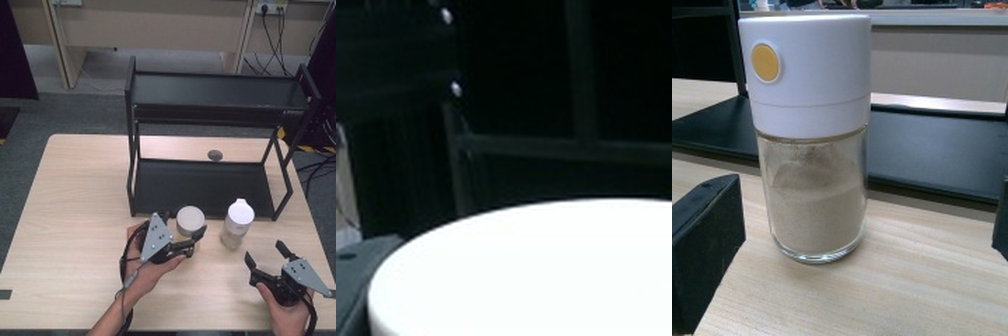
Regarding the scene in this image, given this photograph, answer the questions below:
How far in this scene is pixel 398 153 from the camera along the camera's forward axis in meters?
1.277

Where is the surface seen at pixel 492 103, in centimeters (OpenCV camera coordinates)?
(-2.2, -12.7, 131.1)

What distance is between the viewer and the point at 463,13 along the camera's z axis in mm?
1333

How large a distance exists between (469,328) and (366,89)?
29.1 cm

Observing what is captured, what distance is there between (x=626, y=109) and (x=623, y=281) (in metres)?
1.089

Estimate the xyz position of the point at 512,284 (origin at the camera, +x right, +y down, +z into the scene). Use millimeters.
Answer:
(1, 15, 82)

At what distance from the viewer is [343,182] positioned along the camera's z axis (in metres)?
1.739

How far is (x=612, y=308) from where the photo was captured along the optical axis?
0.073 m

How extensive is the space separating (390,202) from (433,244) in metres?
1.246

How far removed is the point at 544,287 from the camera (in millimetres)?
80

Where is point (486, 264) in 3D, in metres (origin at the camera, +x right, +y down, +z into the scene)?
(-0.002, 0.014, 0.089)

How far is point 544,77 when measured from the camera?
1244 millimetres

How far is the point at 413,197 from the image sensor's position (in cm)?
128.7

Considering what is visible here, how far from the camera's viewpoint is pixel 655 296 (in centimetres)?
7.5

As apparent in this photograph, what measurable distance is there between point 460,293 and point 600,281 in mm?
18

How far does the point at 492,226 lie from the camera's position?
11.4cm

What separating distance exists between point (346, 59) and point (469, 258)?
0.265 meters
